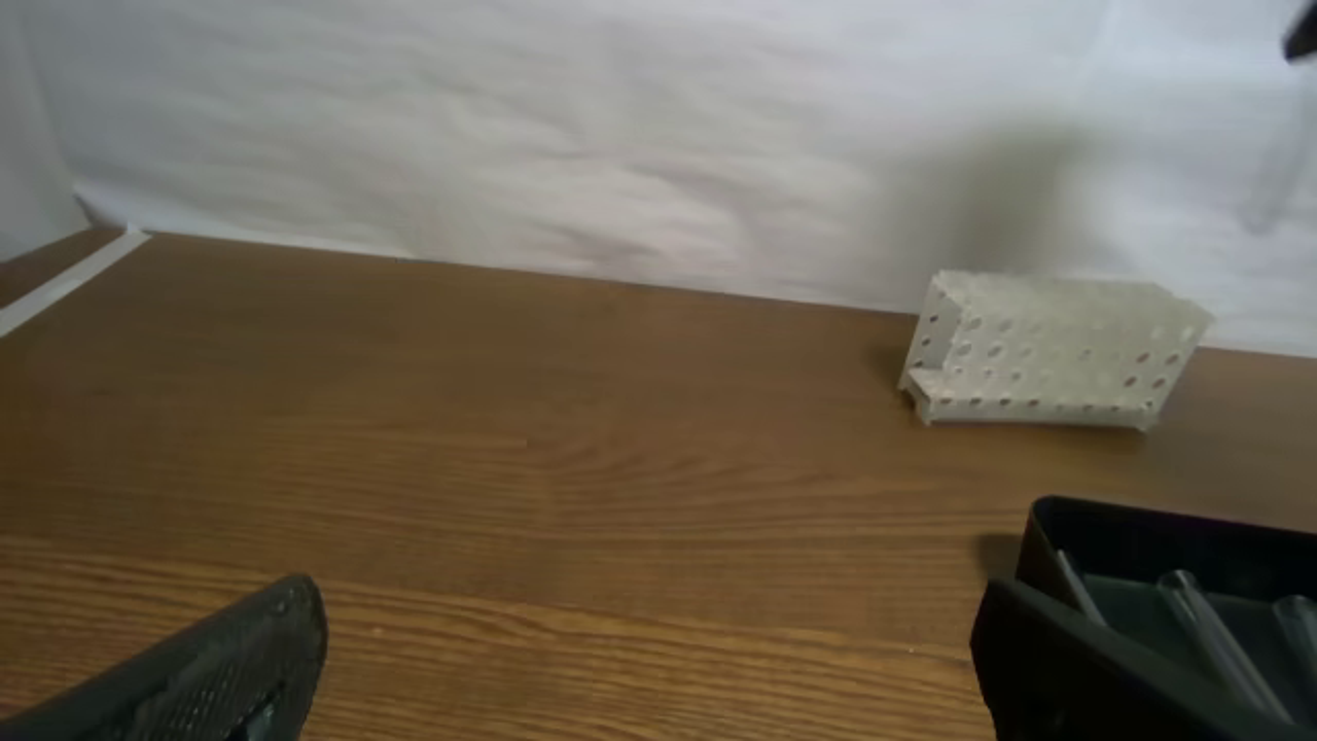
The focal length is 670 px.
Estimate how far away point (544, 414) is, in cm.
43.5
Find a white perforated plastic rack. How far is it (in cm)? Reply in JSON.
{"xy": [1050, 350], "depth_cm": 44.1}
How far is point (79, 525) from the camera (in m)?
0.320
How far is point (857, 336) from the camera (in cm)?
57.8
